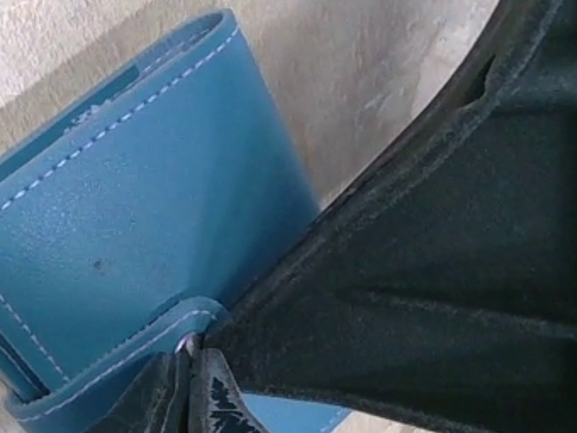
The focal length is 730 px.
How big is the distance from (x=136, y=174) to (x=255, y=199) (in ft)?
0.097

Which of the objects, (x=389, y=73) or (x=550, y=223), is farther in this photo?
(x=389, y=73)

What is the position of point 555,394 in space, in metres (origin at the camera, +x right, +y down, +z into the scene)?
(0.046, 0.031, 0.129)

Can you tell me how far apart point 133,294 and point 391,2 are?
0.337 ft

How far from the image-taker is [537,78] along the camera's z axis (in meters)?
0.107

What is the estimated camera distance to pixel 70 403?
0.139 m

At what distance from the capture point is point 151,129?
0.453ft

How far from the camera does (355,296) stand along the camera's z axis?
0.134m

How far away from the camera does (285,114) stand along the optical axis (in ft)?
0.581

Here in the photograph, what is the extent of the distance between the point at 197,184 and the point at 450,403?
0.209 ft

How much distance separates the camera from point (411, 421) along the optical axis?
13.6cm

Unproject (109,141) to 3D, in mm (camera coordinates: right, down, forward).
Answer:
(-33, -14, 133)

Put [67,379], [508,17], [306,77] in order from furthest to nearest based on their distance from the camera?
[306,77], [67,379], [508,17]

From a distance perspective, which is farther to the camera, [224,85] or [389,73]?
[389,73]

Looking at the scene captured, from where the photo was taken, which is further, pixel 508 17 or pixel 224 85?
pixel 224 85

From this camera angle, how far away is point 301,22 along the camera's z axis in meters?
0.174

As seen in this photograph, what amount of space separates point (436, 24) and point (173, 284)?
108mm

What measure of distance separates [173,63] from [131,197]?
0.027 meters

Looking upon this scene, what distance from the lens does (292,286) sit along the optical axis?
0.137 metres

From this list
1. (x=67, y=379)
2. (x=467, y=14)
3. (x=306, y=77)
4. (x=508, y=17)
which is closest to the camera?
(x=508, y=17)

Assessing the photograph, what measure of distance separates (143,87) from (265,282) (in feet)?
0.142

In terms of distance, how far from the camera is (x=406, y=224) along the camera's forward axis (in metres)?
0.127

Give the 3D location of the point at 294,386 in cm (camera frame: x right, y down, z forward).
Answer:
(0.1, 3.4, 14.5)
